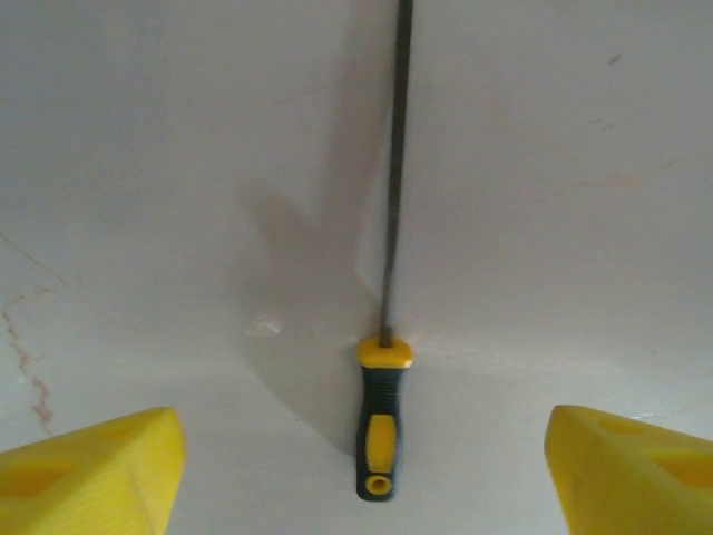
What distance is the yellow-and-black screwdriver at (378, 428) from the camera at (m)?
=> roughly 0.142 metres
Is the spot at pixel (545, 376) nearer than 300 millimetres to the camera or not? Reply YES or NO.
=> YES
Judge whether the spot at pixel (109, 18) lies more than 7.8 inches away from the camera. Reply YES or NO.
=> NO
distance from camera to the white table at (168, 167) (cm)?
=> roughly 12.6 centimetres
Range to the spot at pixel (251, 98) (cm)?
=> roughly 12.0 centimetres
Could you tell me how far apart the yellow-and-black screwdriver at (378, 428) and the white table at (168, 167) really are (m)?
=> roughly 0.103 metres
